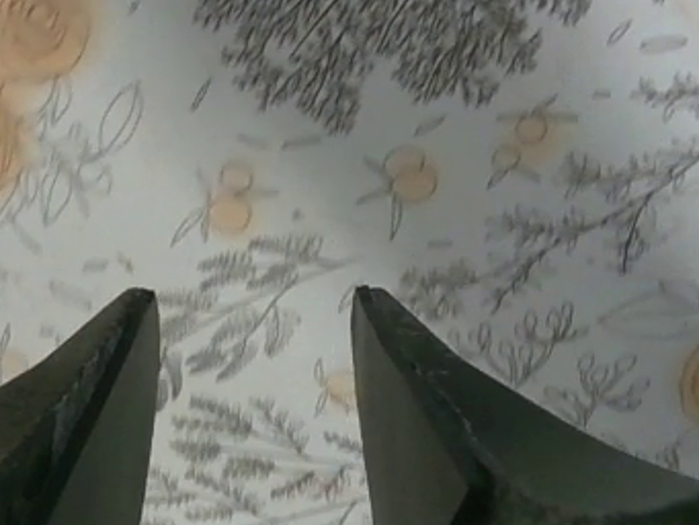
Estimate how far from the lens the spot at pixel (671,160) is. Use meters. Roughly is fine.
0.21
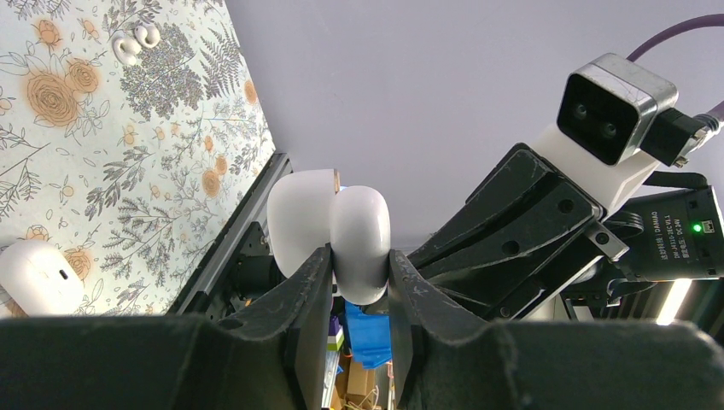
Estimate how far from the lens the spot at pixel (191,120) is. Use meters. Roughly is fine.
0.48
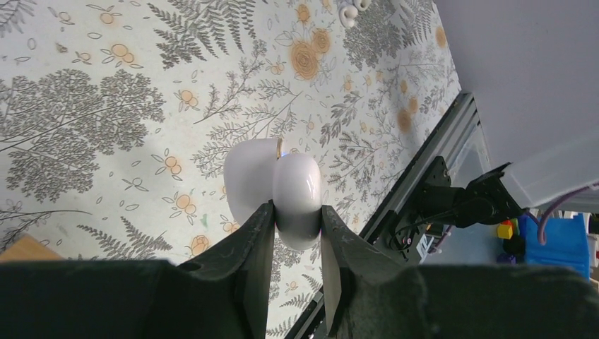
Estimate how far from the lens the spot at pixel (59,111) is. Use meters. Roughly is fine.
0.21
